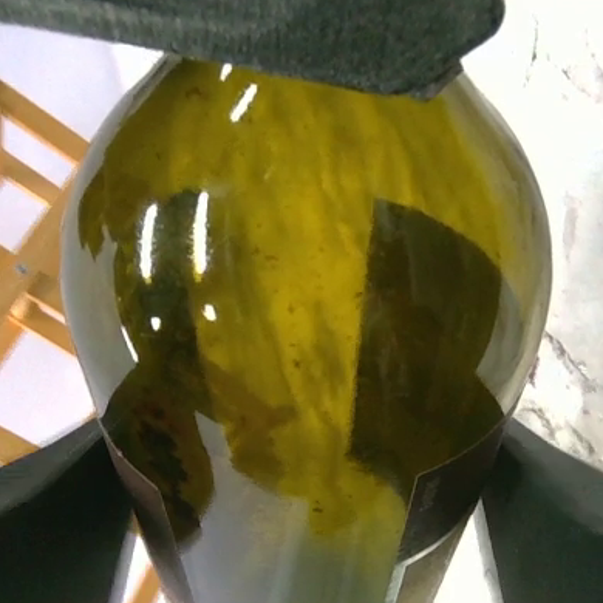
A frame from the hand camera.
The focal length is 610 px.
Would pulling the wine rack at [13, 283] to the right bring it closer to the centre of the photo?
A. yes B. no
A. yes
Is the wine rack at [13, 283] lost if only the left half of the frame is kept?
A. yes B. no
B. no
